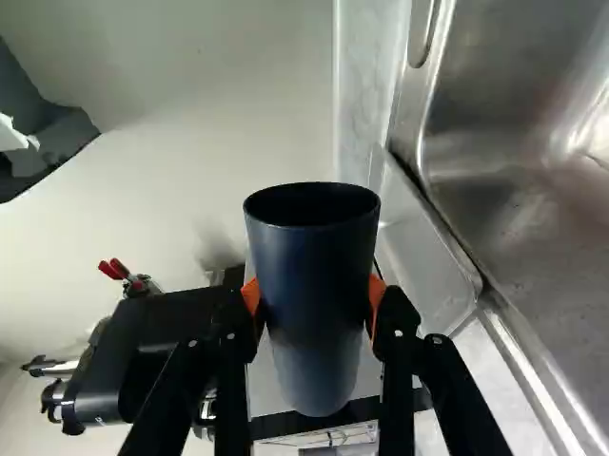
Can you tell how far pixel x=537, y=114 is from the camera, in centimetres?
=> 29.2cm.
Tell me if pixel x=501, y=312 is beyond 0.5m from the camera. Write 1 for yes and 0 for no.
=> 0
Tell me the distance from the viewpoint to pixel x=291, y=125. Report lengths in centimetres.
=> 44.0cm.
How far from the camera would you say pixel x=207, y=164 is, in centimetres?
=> 47.4cm.
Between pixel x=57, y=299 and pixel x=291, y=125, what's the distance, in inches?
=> 38.3in.
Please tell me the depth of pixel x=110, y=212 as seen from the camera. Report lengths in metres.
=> 0.526m.
